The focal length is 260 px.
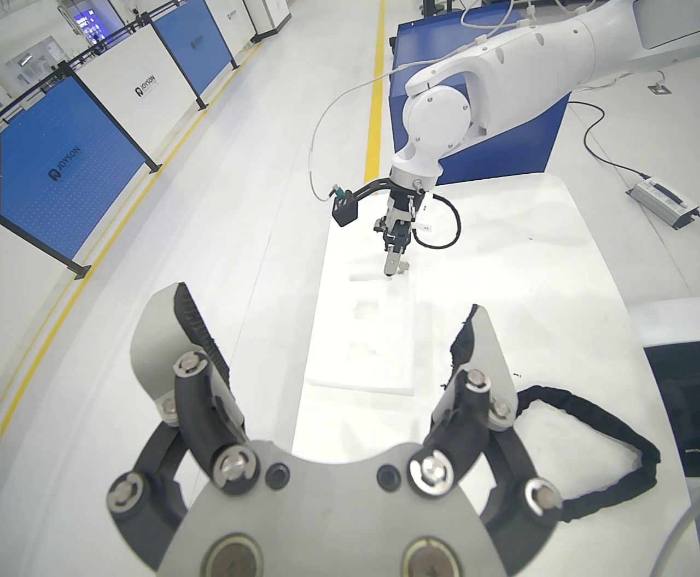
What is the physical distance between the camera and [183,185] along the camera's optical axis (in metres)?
2.542

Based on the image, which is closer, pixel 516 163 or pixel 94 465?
pixel 516 163

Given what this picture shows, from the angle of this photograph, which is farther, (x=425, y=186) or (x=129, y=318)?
(x=129, y=318)

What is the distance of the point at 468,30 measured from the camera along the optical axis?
77.4 centimetres

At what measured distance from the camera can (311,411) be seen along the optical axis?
49.9 centimetres

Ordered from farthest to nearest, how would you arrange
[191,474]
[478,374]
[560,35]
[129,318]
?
1. [129,318]
2. [191,474]
3. [560,35]
4. [478,374]

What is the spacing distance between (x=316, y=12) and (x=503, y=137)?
22.368 feet

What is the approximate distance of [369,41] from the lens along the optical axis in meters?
3.182

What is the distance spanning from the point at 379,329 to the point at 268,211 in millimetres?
1646

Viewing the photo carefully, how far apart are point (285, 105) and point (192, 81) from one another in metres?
1.767

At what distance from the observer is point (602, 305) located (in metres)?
0.449

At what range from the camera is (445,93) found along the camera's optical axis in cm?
29.8

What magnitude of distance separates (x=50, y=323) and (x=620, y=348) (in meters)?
3.274

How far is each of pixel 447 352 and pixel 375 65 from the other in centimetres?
346.7

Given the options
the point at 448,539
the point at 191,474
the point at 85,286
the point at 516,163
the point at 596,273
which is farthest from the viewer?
the point at 85,286

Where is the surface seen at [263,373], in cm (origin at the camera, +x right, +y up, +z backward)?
(-34.6, -38.2, -125.5)

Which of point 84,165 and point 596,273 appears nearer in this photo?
point 596,273

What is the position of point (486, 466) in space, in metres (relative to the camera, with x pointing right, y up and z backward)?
(0.230, -0.262, -0.382)

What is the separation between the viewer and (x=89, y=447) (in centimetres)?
129.5

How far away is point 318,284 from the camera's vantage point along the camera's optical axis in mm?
1438

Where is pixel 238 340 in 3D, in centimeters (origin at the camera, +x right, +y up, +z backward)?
(-51.4, -24.9, -138.9)

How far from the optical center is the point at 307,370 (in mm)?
501

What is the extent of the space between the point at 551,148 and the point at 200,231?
212.5 centimetres
